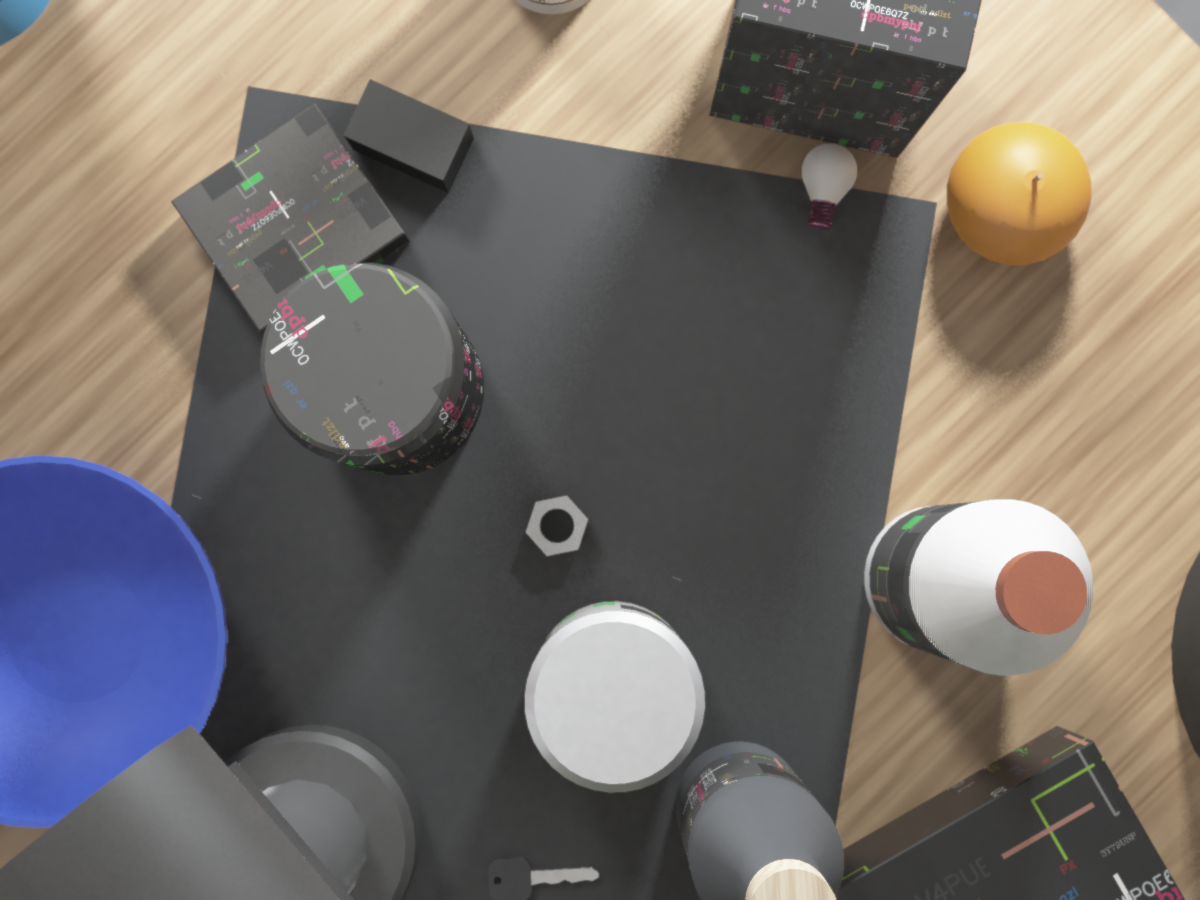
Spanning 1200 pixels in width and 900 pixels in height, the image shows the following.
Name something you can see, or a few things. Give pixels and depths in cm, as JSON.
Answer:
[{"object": "block", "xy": [409, 135], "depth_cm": 79.4}, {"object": "bottle", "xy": [981, 584], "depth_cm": 64.3}]

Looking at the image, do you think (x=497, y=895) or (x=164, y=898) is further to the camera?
(x=497, y=895)

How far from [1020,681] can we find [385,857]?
307 millimetres

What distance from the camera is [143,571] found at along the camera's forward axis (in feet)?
2.653

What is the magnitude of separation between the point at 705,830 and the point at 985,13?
0.418 metres

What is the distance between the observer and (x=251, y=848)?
1.087 ft

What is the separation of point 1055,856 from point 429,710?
0.291 meters

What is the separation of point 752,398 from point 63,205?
13.48 inches

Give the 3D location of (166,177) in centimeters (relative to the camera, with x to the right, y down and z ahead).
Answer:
(-20.8, -13.1, 82.5)

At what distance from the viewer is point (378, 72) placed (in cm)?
82.7

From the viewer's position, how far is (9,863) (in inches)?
12.07

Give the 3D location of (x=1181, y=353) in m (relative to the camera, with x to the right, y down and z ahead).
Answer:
(0.277, -0.046, 0.820)

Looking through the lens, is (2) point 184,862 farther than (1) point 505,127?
No

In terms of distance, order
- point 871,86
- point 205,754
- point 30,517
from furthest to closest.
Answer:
1. point 30,517
2. point 871,86
3. point 205,754

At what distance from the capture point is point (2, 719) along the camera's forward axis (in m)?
0.801

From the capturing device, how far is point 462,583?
2.671ft

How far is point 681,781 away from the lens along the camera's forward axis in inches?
31.67

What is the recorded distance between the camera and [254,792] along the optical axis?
62.3 centimetres
